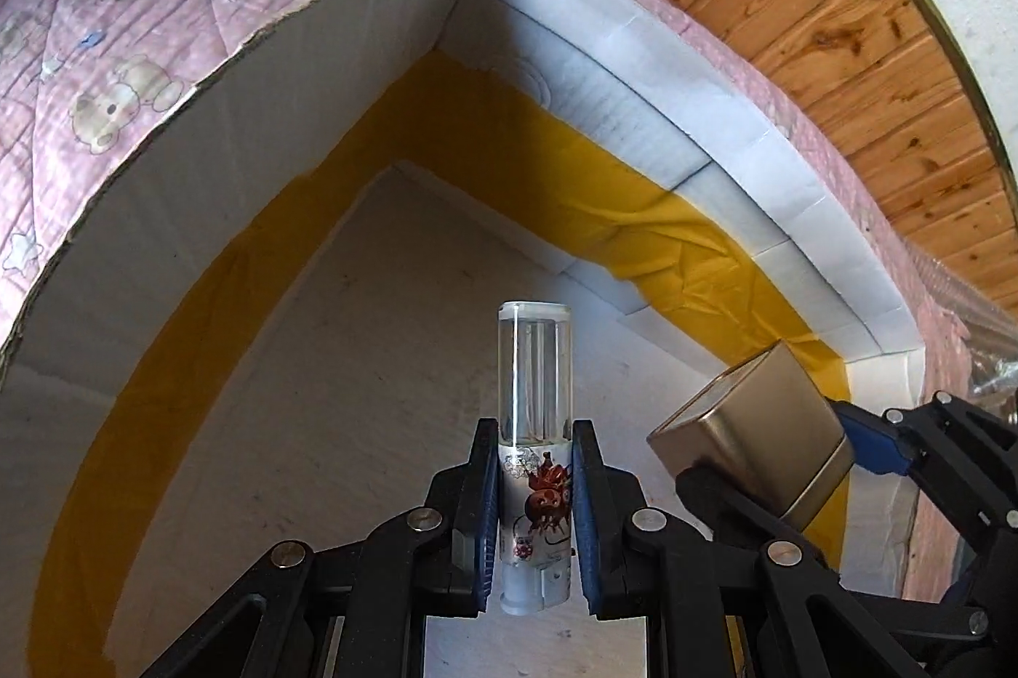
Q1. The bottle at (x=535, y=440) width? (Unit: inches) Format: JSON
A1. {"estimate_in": 0.7}

